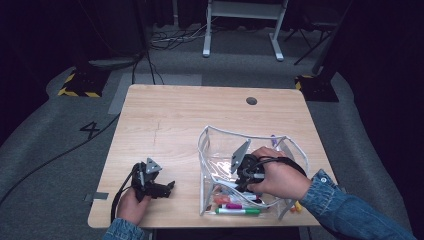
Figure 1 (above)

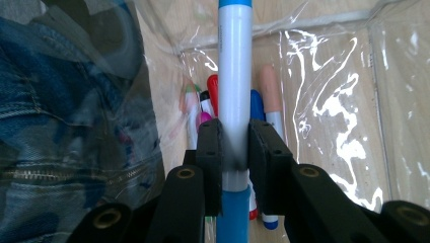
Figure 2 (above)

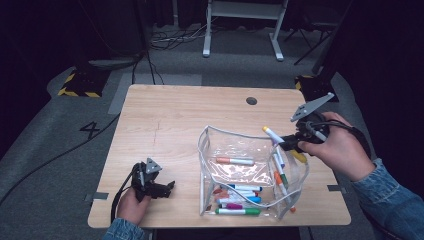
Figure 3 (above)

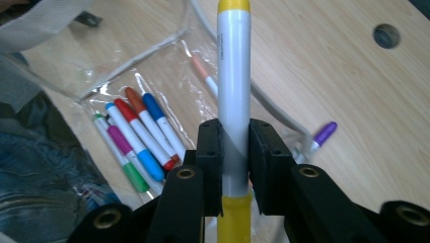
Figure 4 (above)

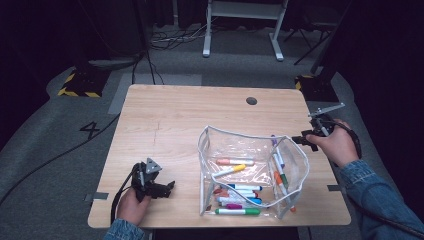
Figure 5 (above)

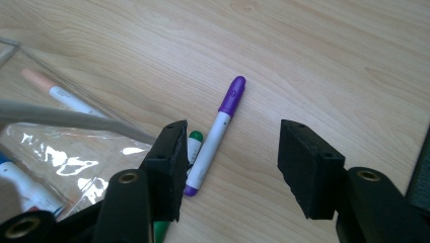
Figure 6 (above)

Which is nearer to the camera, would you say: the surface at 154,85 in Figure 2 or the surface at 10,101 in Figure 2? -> the surface at 10,101 in Figure 2
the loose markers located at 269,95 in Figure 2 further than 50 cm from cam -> no
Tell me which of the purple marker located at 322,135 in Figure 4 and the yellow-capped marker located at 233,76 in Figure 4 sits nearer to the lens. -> the yellow-capped marker
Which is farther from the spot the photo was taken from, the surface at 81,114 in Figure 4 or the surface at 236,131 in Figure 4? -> the surface at 81,114 in Figure 4
